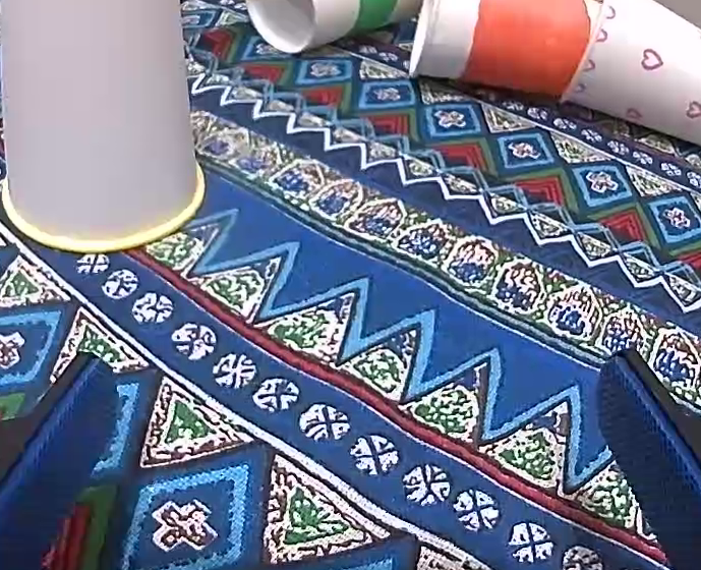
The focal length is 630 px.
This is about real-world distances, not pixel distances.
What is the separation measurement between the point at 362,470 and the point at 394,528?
1.6 centimetres

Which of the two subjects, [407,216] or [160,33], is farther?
[407,216]

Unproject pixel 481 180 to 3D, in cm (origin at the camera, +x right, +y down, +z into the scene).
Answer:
(5.2, -4.1, 24.2)

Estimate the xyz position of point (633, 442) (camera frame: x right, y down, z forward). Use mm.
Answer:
(49, 29, 99)

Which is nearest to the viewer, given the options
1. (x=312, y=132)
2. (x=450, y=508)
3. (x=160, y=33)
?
(x=450, y=508)

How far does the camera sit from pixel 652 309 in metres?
0.192

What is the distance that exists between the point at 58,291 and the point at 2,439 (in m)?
0.098

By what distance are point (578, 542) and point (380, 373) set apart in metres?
0.068

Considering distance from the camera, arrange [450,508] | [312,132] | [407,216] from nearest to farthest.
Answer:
[450,508] → [407,216] → [312,132]

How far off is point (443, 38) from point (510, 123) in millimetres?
52

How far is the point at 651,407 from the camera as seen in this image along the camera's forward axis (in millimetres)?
93

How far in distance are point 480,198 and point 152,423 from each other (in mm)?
143

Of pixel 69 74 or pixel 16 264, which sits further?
pixel 16 264

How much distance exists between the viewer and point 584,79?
0.881ft

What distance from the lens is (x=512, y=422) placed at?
158 millimetres

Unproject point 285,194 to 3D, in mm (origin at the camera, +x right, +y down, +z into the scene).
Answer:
(-23, -32, 220)

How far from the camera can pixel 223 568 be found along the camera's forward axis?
121mm

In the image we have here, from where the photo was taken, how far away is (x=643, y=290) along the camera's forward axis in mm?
197

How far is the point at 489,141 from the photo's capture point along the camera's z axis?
26.6cm

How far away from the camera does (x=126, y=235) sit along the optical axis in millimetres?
188

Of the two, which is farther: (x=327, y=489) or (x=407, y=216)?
(x=407, y=216)

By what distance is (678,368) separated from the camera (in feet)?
0.580

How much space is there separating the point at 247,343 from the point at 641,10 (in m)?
0.234
